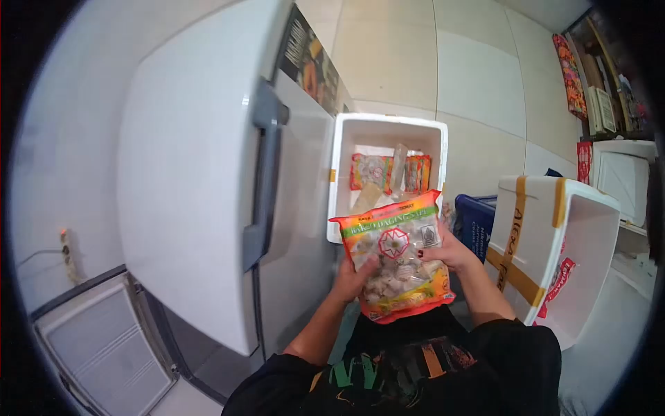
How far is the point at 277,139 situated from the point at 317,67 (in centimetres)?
35.3

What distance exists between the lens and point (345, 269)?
36.7 cm

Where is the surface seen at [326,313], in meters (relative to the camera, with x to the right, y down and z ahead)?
(-0.018, 0.178, 0.342)

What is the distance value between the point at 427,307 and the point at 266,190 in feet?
1.121

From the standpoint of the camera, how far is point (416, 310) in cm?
33.7

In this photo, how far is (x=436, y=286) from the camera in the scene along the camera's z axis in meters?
0.321

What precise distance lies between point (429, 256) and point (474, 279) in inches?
4.20

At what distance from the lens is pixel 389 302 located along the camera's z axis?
0.344 meters

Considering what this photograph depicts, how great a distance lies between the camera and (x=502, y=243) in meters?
0.482

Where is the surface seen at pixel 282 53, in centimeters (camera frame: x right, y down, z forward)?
(-10.8, -31.3, 32.7)

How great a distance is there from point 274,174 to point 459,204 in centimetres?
98.0

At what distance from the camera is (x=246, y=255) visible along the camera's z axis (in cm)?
34.7

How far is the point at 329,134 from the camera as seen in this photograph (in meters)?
0.779

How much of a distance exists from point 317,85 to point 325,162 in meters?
0.322

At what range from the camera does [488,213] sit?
2.276 ft

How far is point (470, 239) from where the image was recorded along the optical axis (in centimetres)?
83.7

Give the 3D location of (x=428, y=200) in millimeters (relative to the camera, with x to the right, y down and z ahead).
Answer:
(146, -18, 319)

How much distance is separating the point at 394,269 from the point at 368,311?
95 millimetres
